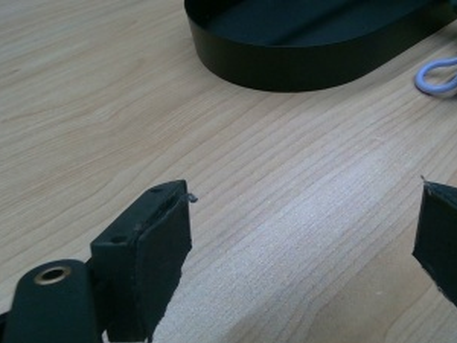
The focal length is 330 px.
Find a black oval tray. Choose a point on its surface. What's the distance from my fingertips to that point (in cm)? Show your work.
Where the fingertips would meet: at (299, 205), depth ≈ 11.4 cm
Black oval tray: at (284, 61), depth ≈ 19.4 cm
Ahead = object depth − fingertip depth = 19.4 − 11.4 = 8.0 cm
Right of the fingertips ≈ -0.2 cm
Down from the fingertips ≈ -7.9 cm
Distance = √(ahead² + right² + down²) = √(8.0² + (-0.2)² + (-7.9)²) = 11.2 cm
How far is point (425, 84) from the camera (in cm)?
20.0
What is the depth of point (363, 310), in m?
0.126
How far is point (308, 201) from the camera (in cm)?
15.8
